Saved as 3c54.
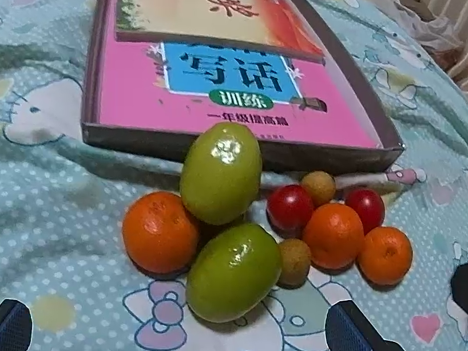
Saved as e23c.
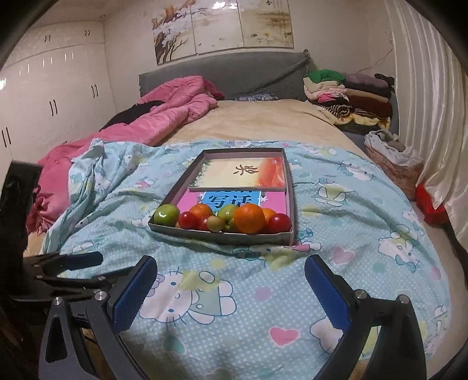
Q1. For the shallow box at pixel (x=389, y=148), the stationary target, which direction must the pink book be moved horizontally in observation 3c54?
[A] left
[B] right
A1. [B]

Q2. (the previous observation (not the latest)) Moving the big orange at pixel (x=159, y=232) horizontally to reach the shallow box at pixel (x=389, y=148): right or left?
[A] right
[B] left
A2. [A]

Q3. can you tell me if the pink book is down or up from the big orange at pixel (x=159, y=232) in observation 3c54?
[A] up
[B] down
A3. [A]

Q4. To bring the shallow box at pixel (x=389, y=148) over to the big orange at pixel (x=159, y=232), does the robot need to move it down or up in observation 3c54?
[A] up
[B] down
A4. [B]

